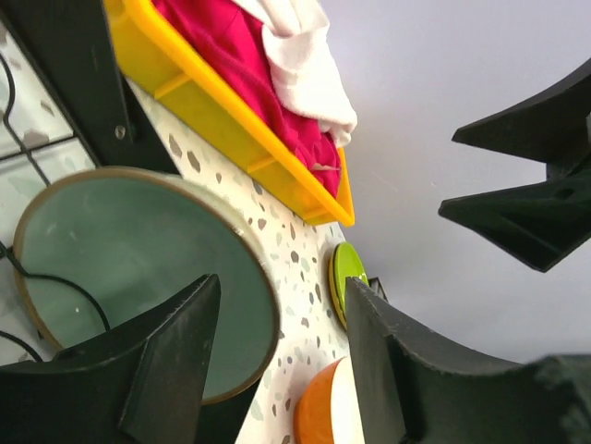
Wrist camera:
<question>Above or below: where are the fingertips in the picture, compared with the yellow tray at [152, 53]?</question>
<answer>In the picture, the fingertips are below the yellow tray at [152, 53].</answer>
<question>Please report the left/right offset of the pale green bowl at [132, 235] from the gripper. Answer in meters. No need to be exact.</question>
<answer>About 0.06 meters left.</answer>
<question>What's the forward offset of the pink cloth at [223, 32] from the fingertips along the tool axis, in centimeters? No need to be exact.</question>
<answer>Close to 24 centimeters.</answer>
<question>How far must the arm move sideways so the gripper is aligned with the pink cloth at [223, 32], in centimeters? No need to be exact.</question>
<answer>6 centimeters left, more or less.</answer>
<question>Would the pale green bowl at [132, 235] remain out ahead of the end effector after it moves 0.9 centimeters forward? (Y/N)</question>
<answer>Y</answer>
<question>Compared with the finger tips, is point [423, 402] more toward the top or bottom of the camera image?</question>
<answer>Point [423, 402] is nearer the bottom of the camera image than the finger tips.</answer>
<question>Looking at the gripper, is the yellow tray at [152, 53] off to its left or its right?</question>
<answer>Left, that's it.</answer>
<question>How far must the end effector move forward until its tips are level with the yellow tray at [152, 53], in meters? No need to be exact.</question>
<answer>Estimated 0.18 meters.</answer>
